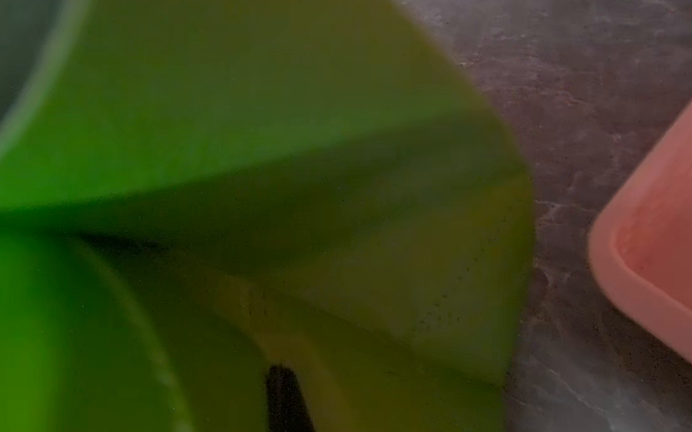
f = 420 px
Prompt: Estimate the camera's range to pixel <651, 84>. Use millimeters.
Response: About 245mm.

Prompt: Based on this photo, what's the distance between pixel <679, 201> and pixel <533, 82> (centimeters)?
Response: About 8.7cm.

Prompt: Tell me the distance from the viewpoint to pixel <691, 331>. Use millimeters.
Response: About 146mm.

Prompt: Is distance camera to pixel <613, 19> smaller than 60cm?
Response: Yes.

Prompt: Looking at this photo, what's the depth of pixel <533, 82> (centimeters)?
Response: About 26.7cm.

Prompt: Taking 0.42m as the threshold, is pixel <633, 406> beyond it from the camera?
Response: No.

